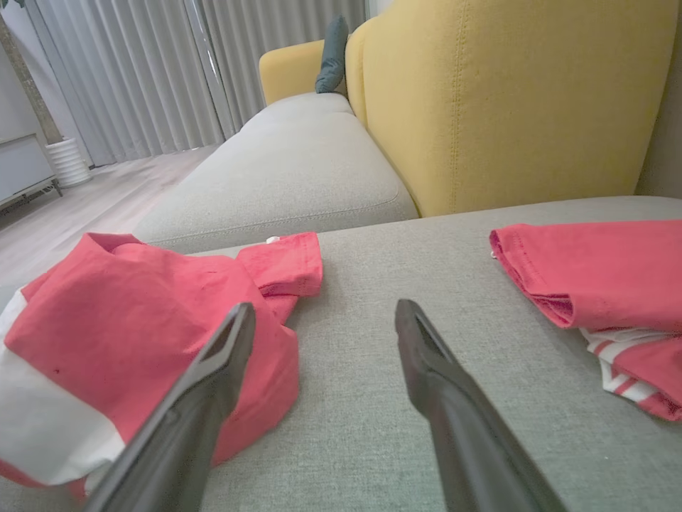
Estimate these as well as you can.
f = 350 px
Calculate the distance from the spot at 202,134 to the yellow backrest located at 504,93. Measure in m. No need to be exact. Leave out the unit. 3.75
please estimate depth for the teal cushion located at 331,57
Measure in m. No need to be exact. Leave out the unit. 2.24
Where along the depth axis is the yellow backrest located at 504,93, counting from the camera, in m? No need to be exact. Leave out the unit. 0.48
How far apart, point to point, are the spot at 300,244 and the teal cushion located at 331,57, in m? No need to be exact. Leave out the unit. 2.27
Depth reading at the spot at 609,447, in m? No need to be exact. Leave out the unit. 0.16
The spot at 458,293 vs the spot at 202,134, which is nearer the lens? spot at 458,293
